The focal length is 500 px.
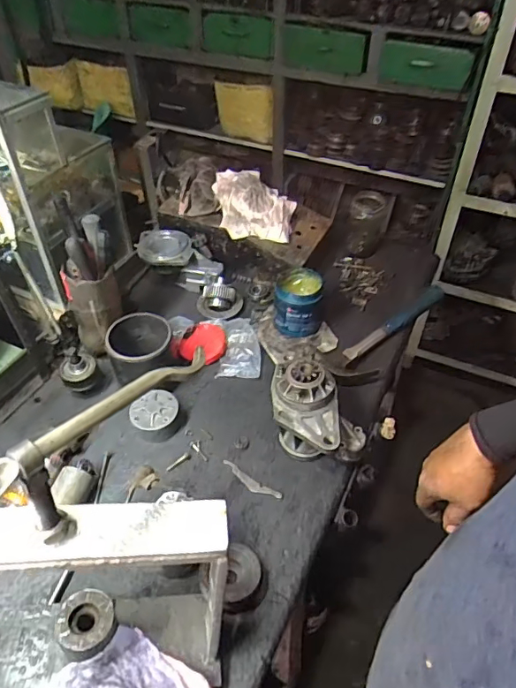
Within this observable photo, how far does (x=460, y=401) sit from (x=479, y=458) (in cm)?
134.6

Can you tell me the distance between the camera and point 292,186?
6.584ft

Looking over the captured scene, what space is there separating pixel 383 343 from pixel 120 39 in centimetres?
164.8

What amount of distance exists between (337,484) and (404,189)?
1305mm

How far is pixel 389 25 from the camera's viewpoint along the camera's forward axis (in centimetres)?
142.6

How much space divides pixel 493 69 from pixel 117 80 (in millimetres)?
1429

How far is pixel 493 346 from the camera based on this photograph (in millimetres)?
1786

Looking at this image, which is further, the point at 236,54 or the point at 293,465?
the point at 236,54

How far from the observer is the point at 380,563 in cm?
147.7

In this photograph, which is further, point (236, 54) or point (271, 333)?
point (236, 54)

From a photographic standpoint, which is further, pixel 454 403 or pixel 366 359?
pixel 454 403

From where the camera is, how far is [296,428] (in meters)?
0.746

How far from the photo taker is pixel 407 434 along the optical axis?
180.9 cm

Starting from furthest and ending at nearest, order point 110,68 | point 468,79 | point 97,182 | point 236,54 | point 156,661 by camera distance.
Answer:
point 110,68 → point 236,54 → point 468,79 → point 97,182 → point 156,661

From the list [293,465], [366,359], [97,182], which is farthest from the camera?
[97,182]

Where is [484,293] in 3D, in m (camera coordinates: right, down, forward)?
(0.719, -0.159, 1.593)

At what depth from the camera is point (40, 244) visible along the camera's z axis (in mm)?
914

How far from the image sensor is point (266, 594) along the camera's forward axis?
669 millimetres

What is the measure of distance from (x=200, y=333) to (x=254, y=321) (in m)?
0.108

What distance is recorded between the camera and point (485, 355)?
1810mm

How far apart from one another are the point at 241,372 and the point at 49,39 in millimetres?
1974

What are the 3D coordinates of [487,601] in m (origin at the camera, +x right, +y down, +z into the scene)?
(0.144, 0.162, 0.315)

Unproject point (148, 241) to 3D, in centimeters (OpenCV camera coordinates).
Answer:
(-23.0, -21.6, 105.9)
